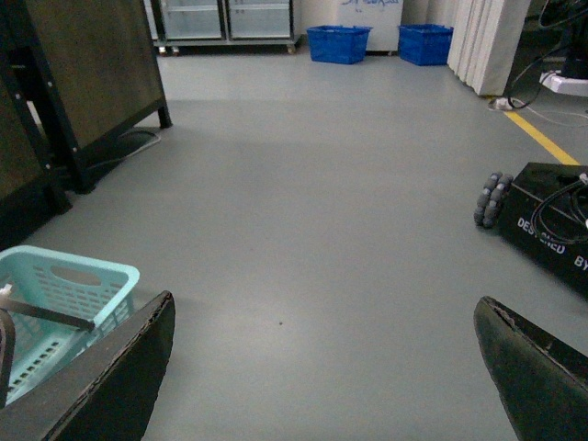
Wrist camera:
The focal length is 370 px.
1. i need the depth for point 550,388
Its depth is about 7.3cm.
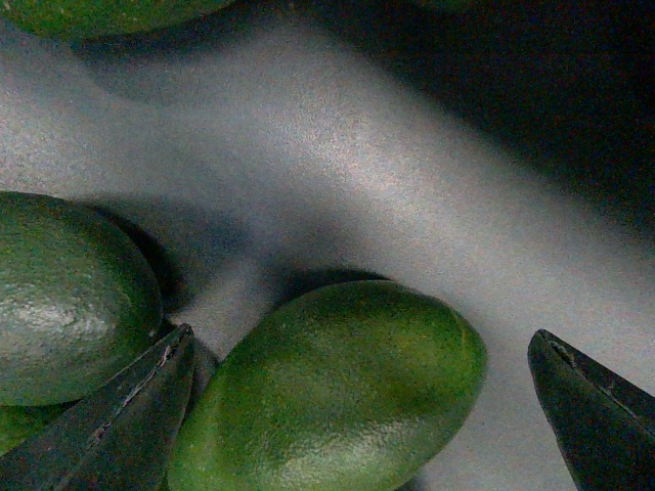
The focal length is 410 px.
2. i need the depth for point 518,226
Its depth is about 14.0cm.
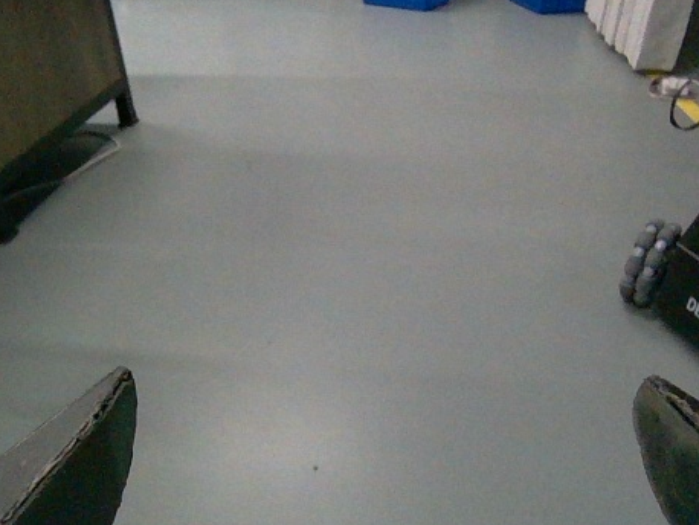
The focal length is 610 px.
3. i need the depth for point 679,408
Its depth is about 9.0cm.
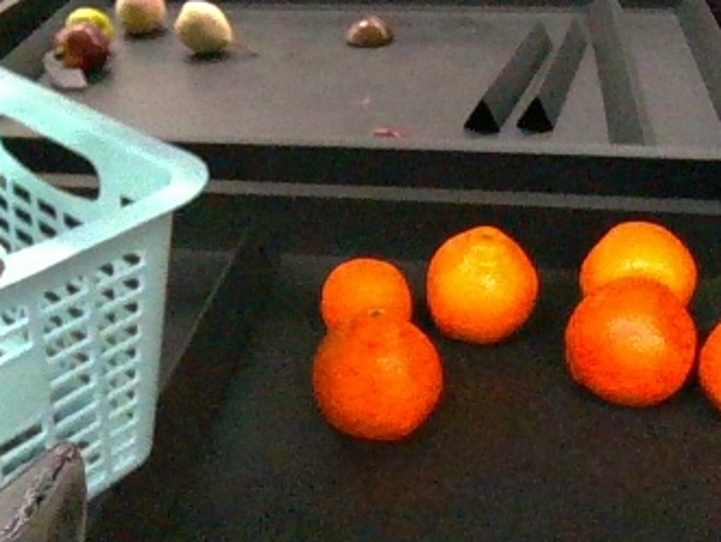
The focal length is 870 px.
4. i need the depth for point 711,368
Its depth is about 66.0cm.
